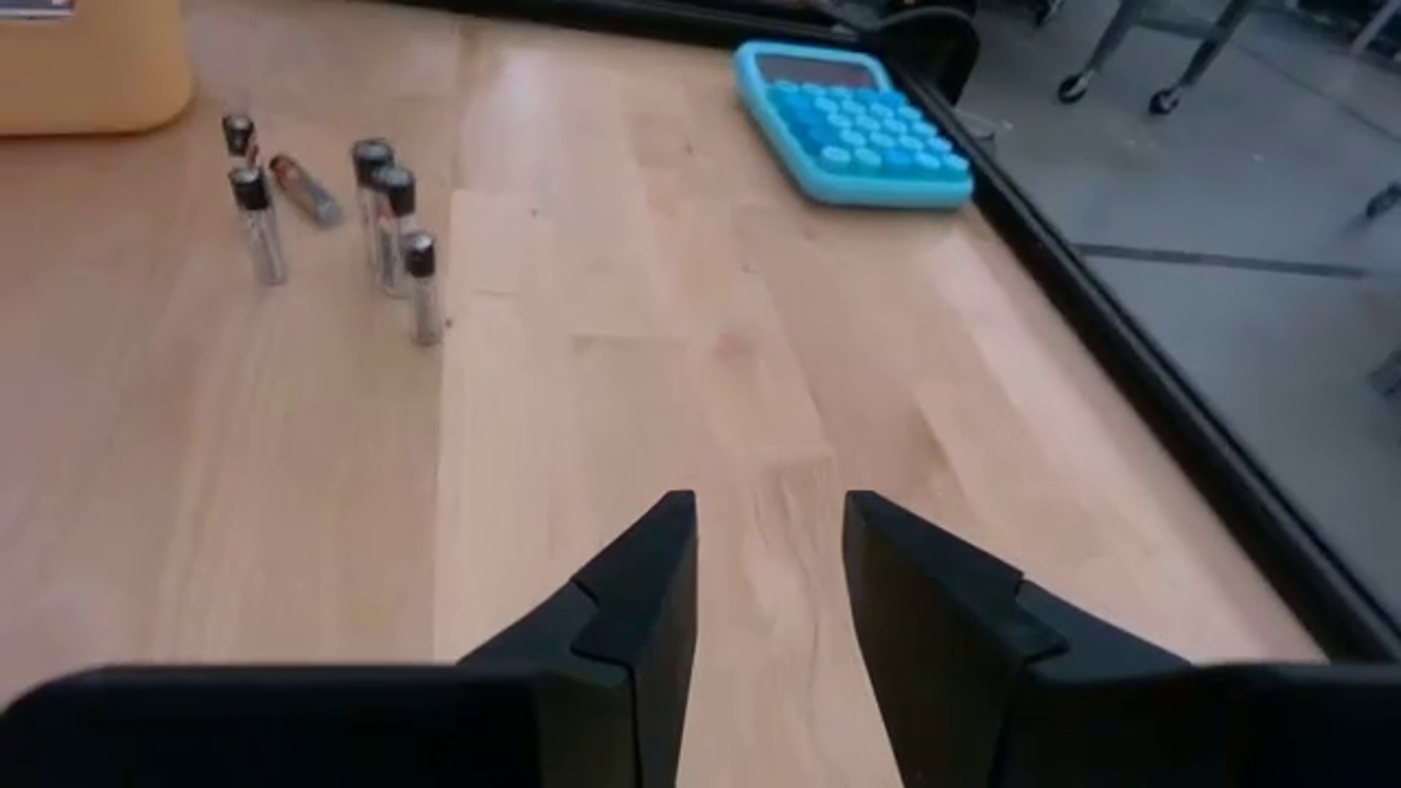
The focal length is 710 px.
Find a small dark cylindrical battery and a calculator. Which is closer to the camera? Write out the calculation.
Small dark cylindrical battery: pixel (246, 176), depth ≈ 23.6 cm
Calculator: pixel (863, 152), depth ≈ 38.3 cm
Comparison: 23.6 < 38.3
Closer: small dark cylindrical battery
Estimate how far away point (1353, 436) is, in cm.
183.0
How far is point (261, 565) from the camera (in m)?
0.19
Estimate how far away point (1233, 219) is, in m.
2.64
